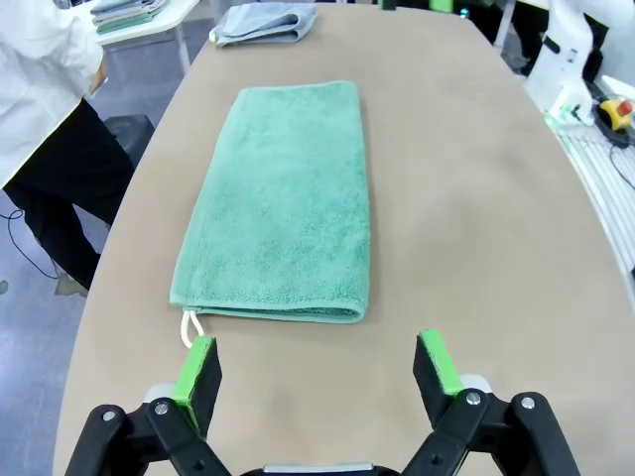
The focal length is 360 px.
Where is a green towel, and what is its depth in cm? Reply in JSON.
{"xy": [276, 247], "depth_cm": 33.8}
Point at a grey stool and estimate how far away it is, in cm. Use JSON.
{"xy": [133, 131], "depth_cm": 117.8}
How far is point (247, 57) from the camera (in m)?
0.562
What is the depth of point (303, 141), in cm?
42.5
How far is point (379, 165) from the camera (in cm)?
40.5
